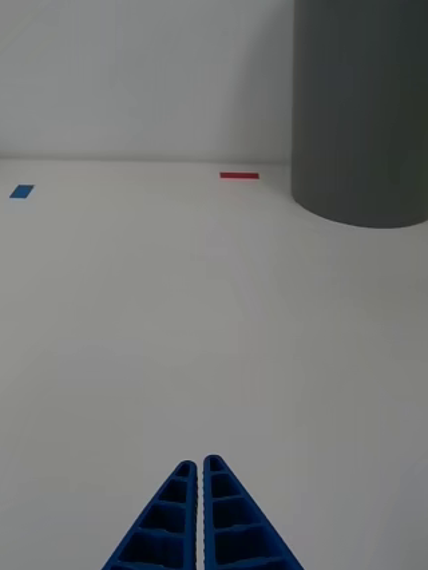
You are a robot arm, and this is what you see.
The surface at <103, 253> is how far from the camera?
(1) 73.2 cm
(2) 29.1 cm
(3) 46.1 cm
(3)

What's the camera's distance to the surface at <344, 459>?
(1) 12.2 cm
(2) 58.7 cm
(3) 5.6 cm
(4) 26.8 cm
(4)

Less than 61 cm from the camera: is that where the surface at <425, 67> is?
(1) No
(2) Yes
(2)

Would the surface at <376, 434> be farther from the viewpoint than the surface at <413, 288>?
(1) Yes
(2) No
(2)

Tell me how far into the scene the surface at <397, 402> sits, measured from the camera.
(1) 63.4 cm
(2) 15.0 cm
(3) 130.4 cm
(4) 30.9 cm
(4)

